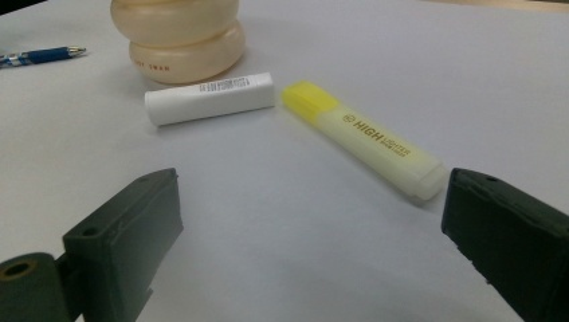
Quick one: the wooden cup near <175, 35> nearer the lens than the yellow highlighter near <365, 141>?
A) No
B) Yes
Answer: A
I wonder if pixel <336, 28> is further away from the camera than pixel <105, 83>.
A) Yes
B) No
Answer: A
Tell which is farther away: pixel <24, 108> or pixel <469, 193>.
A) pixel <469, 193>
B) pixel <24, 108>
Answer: B
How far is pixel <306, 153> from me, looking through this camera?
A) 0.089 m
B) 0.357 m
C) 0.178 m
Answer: C
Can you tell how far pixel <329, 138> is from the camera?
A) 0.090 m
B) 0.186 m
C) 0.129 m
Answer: B
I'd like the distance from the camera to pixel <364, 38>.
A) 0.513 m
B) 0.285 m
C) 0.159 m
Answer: B
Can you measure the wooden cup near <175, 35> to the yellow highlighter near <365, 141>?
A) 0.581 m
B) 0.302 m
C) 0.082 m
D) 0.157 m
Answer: D
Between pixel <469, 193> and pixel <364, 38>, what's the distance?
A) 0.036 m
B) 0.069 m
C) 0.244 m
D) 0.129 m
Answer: C
